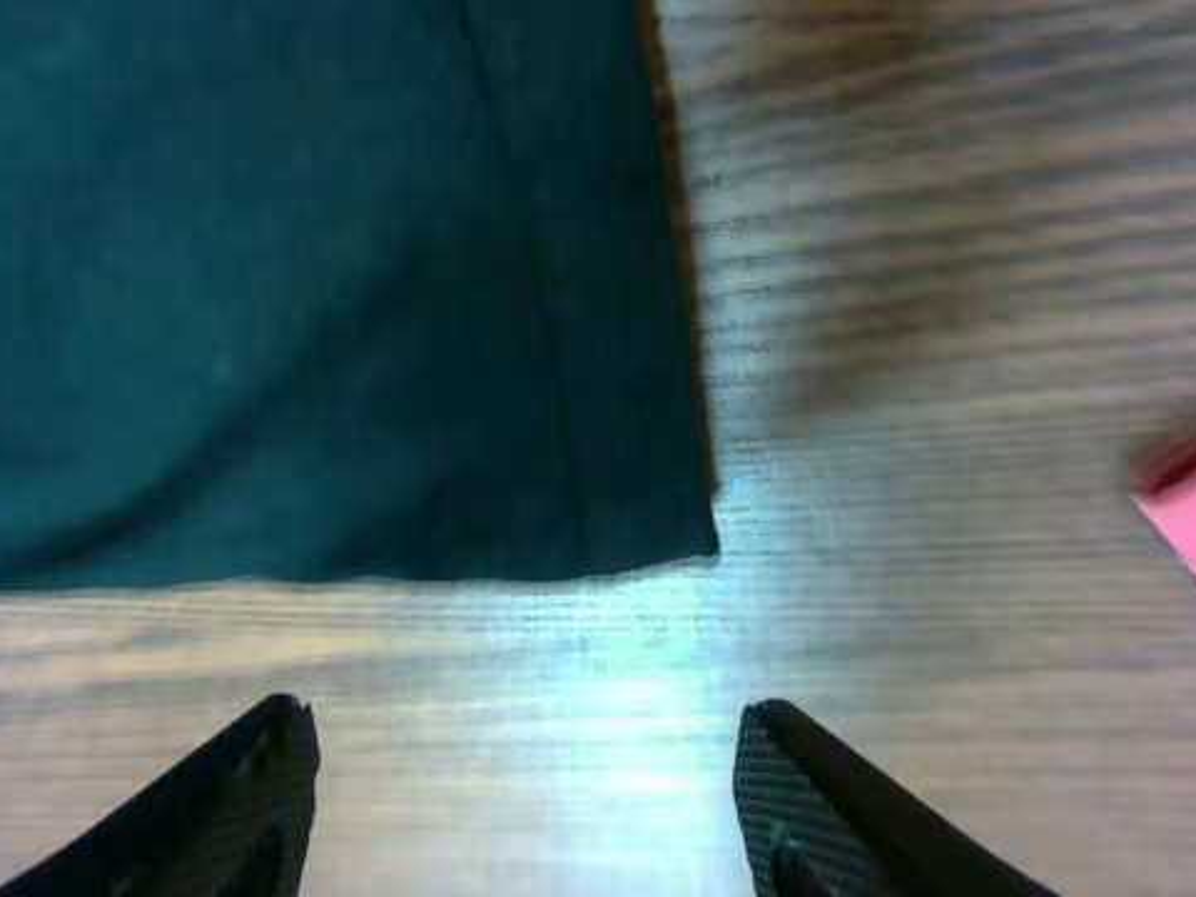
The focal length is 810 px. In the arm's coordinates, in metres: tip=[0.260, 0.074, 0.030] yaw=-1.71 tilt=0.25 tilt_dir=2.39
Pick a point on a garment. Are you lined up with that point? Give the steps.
Garment: pixel (213, 300)
Where the gripper would land: (562, 517)
Gap right in the image: about -0.050 m
Gap up in the image: about 0.033 m
Image right, in the arm's axes = (cos(yaw), sin(yaw)) = (cos(-1.71), sin(-1.71)) = (-0.139, -0.990)
Image up, in the arm's axes = (-sin(yaw), cos(yaw)) = (0.990, -0.139)
Move = gap right * image right + gap up * image up = -0.050 * (-0.139, -0.990) + 0.033 * (0.990, -0.139) = (0.040, 0.045) m
New position = tip + move = (0.260, 0.074) + (0.040, 0.045) = (0.300, 0.119) m
Distance to move = sqrt(0.040^2 + 0.045^2) = 0.060 m
Lined up (within 0.02 m)? 0.060 >= 0.02, so no
